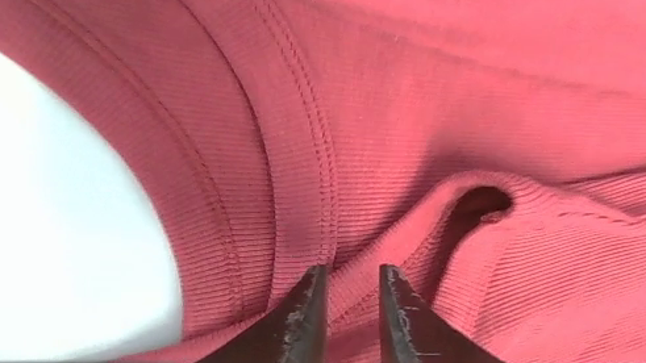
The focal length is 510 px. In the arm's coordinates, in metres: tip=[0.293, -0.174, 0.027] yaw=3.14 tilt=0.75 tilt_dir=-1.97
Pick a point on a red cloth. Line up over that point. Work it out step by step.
Red cloth: at (505, 97)
Going straight down, the gripper lands at: (331, 259)
Gap right in the image ≈ 0.063 m
Gap up in the image ≈ 0.050 m
Image right, in the arm's axes = (cos(yaw), sin(yaw)) = (cos(3.14), sin(3.14)) = (-1.000, 0.002)
Image up, in the arm's axes = (-sin(yaw), cos(yaw)) = (-0.002, -1.000)
Move = gap right × image right + gap up × image up = 0.063 × (-1.000, 0.002) + 0.050 × (-0.002, -1.000) = (-0.063, -0.050) m
Goal = tip + move = (0.293, -0.174) + (-0.063, -0.050) = (0.230, -0.224) m
Distance to move = √((-0.063)² + (-0.050)²) = 0.080 m
Already lined up (within 0.02 m)? 0.080 ≥ 0.02, so no
